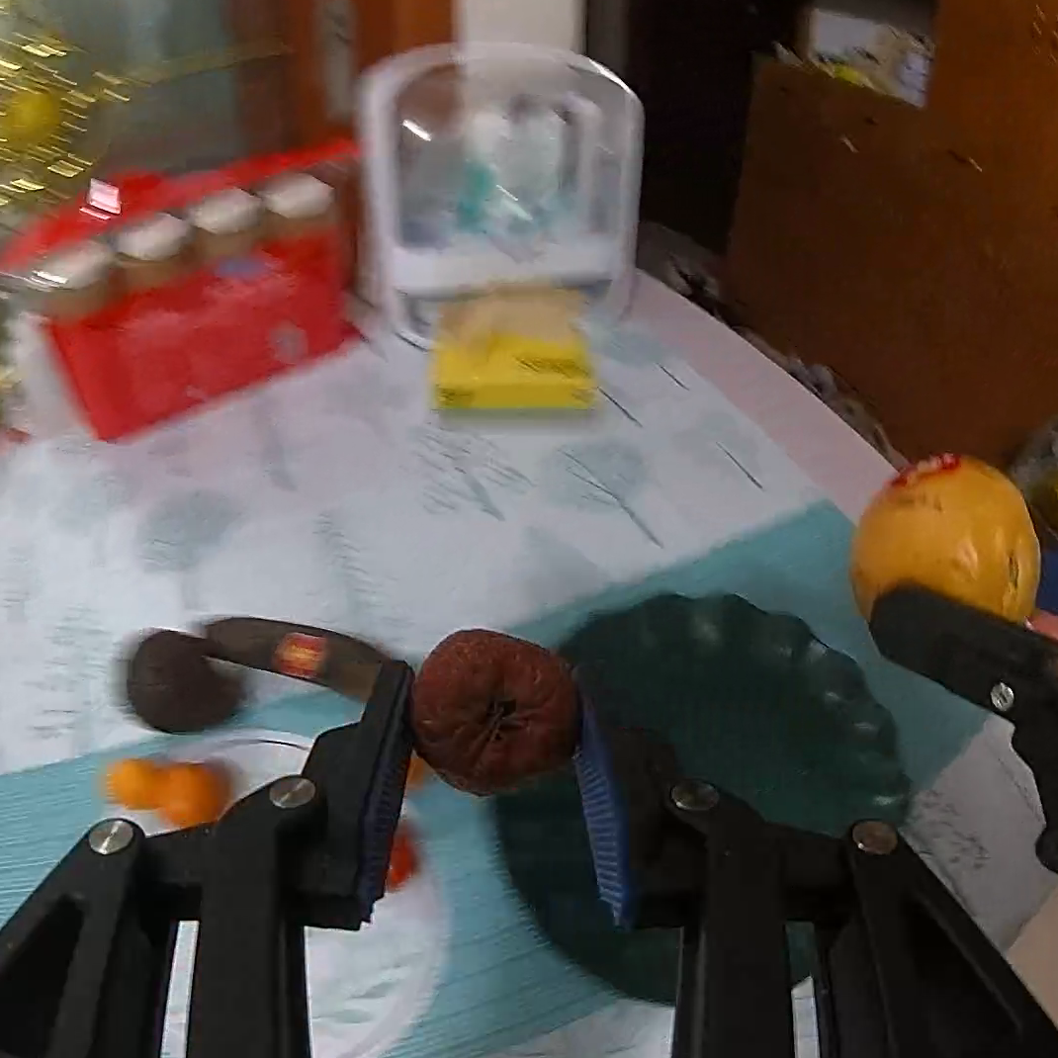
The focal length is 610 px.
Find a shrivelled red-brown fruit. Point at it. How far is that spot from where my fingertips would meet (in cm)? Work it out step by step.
Where the fingertips would meet: pixel (482, 685), depth ≈ 13.1 cm
Shrivelled red-brown fruit: pixel (494, 715), depth ≈ 10.0 cm
Forward = object depth - fingertip depth = 10.0 - 13.1 = -3.1 cm
Right of the fingertips ≈ 0.2 cm
Down from the fingertips ≈ -0.3 cm
Distance = sqrt(forward^2 + right^2 + down^2) = sqrt((-3.1)^2 + 0.2^2 + (-0.3)^2) = 3.1 cm
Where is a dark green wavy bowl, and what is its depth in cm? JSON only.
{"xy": [763, 711], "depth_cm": 31.3}
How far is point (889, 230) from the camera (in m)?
1.37
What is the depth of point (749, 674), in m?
0.33
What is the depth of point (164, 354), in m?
0.46
